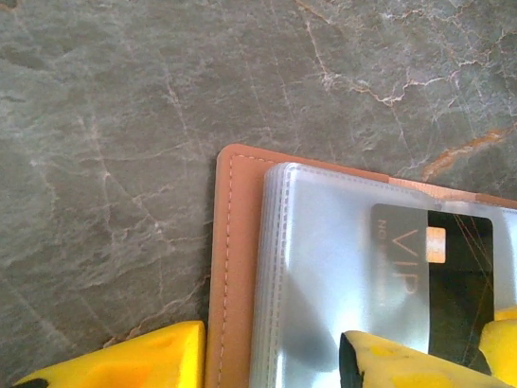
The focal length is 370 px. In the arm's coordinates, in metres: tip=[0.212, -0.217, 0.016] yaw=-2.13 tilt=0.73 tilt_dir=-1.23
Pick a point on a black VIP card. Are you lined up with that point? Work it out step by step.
Black VIP card: pixel (438, 252)
Where the gripper would land, going straight down: (273, 352)
Gap right in the picture ≈ 0.056 m
Gap up in the picture ≈ 0.025 m
Picture right, in the arm's axes = (cos(yaw), sin(yaw)) = (cos(-2.13), sin(-2.13)) = (-0.531, -0.848)
Picture up, in the arm's axes = (-sin(yaw), cos(yaw)) = (0.848, -0.531)
Move = gap right * picture right + gap up * picture up = 0.056 * (-0.531, -0.848) + 0.025 * (0.848, -0.531) = (-0.009, -0.061) m
Target = tip + move = (0.212, -0.217) + (-0.009, -0.061) = (0.203, -0.278) m
Length of the move = sqrt((-0.009)^2 + (-0.061)^2) = 0.062 m
Lined up (within 0.02 m)? 0.062 >= 0.02, so no
